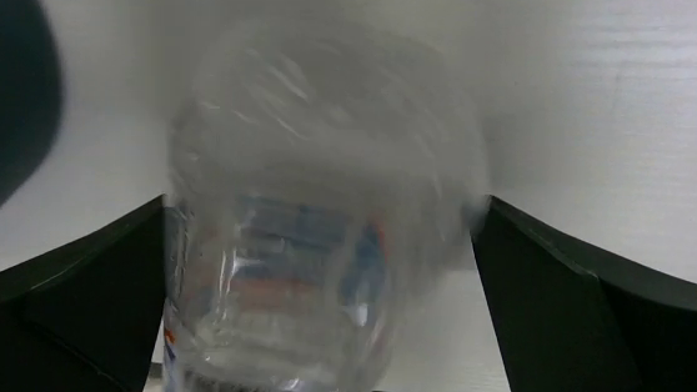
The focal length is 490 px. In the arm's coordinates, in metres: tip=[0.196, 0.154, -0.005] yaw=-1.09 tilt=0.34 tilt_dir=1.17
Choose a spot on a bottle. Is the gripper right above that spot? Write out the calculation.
Bottle: at (329, 157)
Going straight down, the gripper lands at: (324, 203)
Error right in the picture: about 0.003 m
Error up in the picture: about 0.018 m
Picture right, in the arm's axes = (cos(yaw), sin(yaw)) = (cos(-1.09), sin(-1.09)) = (0.462, -0.887)
Picture up, in the arm's axes = (-sin(yaw), cos(yaw)) = (0.887, 0.462)
Move = error right * picture right + error up * picture up = 0.003 * (0.462, -0.887) + 0.018 * (0.887, 0.462) = (0.017, 0.006) m
New position = tip + move = (0.196, 0.154) + (0.017, 0.006) = (0.213, 0.160) m
Length of the move = sqrt(0.017^2 + 0.006^2) = 0.018 m
Lined up (within 0.02 m)? 0.018 < 0.02, so yes
